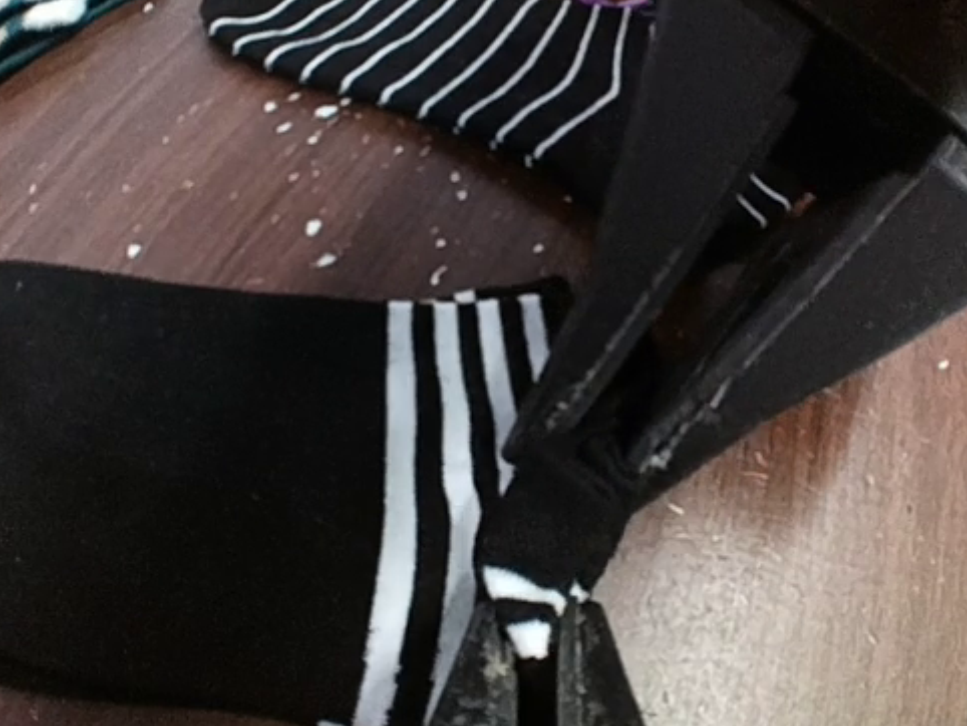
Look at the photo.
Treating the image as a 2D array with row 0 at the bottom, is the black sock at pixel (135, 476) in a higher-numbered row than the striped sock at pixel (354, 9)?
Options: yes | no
no
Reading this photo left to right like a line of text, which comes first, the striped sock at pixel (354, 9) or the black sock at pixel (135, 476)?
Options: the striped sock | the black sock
the black sock
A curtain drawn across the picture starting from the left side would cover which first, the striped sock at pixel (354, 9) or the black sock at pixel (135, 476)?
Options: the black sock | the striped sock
the black sock
